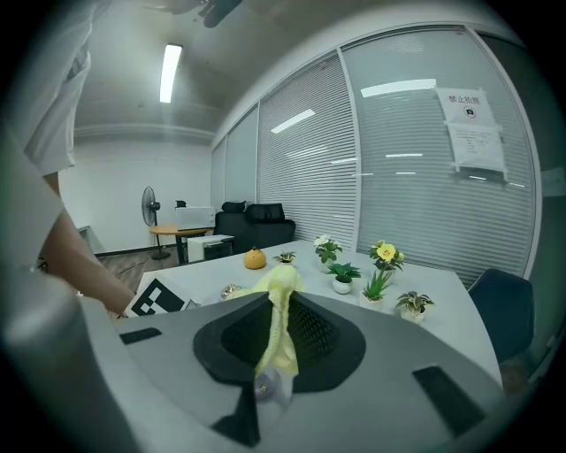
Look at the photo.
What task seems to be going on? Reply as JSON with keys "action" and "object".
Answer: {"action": "holding or moving over a table", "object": "soft yellow cloth-like item"}
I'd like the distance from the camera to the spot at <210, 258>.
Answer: 3.5 ft
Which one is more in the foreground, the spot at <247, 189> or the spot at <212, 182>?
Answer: the spot at <247, 189>
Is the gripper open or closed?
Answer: The gripper looks closed on something soft and yellow.
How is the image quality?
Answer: Slightly soft, with dark fisheye edges
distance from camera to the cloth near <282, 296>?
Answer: 0.3 ft
